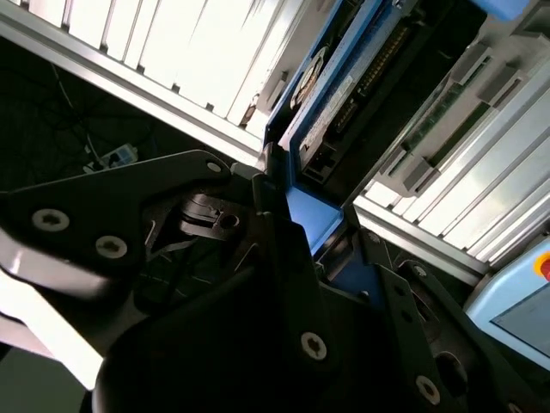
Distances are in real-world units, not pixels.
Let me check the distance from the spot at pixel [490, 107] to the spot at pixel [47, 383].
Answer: Approx. 181.7 cm
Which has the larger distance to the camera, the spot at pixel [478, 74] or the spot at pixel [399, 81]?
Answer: The spot at pixel [478, 74]
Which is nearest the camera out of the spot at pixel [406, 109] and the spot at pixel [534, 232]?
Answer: The spot at pixel [406, 109]
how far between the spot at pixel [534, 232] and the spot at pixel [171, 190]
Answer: Approx. 46.8 cm
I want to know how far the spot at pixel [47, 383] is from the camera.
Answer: Approx. 142.7 cm
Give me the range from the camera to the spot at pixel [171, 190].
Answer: Approx. 9.3 cm
